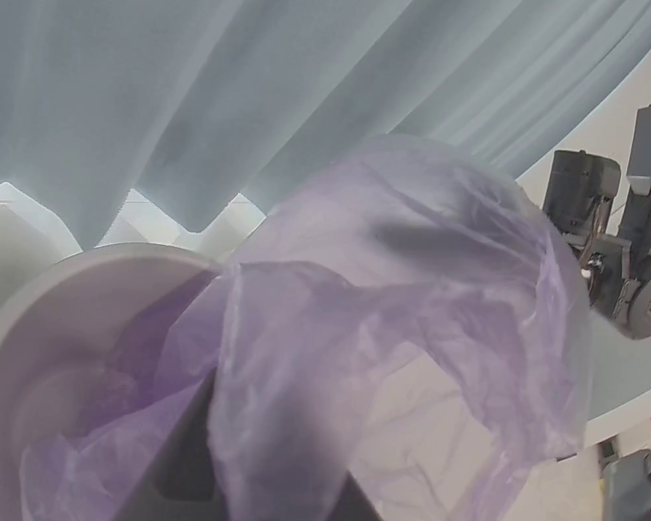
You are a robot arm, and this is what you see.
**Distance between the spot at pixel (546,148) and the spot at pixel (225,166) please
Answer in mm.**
1785 millimeters.

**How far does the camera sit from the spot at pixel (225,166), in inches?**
15.6 inches.

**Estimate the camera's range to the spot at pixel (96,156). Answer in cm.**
26.9 centimeters.

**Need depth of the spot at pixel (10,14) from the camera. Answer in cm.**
14.8 centimeters.

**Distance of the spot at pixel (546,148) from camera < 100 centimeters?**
No.

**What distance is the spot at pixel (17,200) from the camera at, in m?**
0.324 meters.

